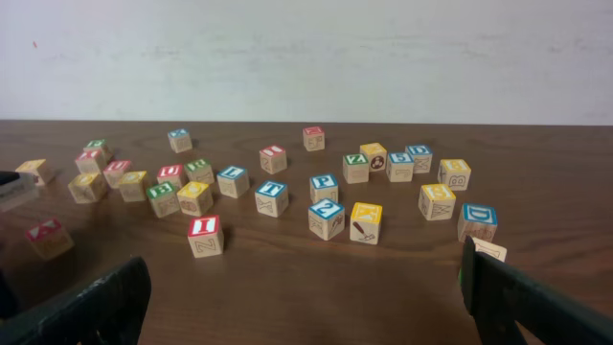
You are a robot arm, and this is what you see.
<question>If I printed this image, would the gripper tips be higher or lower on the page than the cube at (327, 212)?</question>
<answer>lower</answer>
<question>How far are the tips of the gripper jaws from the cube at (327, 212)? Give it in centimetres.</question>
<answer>24.2</answer>
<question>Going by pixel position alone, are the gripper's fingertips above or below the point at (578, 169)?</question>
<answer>below</answer>
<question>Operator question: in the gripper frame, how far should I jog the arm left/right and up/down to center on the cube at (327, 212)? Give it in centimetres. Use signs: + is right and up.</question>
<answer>[2.4, -10.8]</answer>
